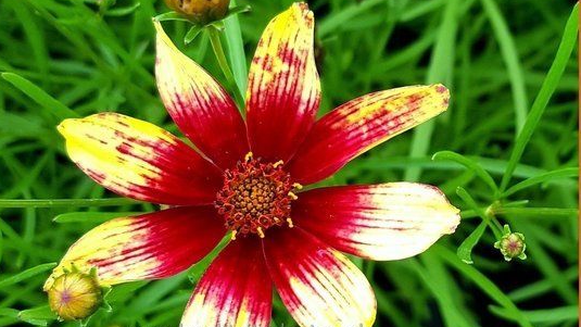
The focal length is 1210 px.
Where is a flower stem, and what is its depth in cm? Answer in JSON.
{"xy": [224, 64], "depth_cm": 14.5}
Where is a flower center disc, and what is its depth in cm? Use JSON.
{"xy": [255, 197], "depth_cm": 15.4}
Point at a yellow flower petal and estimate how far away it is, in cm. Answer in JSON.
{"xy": [144, 246], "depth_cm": 14.6}
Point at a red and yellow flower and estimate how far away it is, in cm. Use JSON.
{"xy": [255, 199], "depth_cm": 15.4}
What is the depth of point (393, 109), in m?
0.145
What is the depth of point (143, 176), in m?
0.147
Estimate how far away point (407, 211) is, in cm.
14.4
